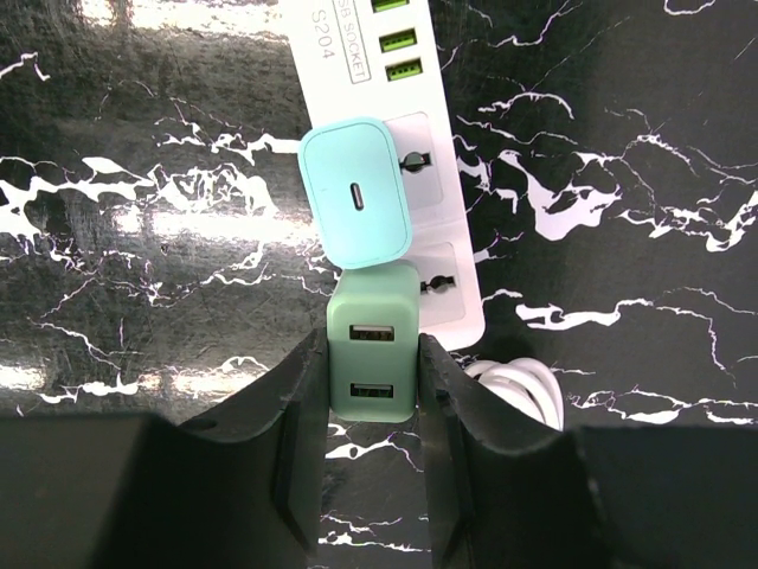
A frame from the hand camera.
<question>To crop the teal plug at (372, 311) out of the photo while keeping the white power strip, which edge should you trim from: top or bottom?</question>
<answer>bottom</answer>
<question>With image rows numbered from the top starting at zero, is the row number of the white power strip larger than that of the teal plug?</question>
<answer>no</answer>
